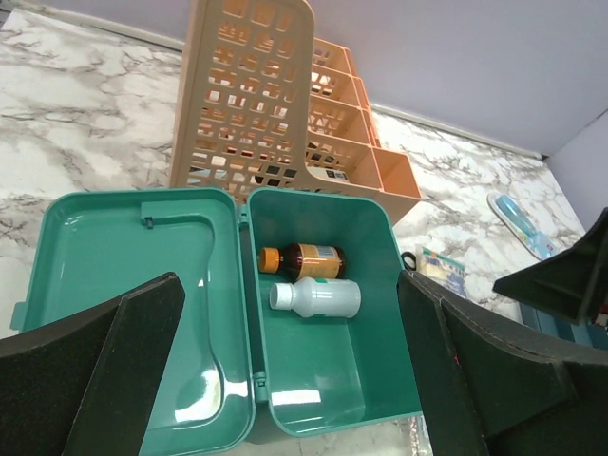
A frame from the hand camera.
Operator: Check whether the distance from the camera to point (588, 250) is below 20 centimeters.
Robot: no
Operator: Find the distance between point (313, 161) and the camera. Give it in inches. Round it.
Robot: roughly 21 inches
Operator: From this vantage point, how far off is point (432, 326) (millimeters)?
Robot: roughly 111 millimeters
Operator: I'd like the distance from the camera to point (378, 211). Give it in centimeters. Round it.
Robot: roughly 41 centimeters
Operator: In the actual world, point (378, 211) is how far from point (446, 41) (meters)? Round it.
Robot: roughly 0.45 meters
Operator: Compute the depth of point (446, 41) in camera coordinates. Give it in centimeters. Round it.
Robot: roughly 67 centimeters
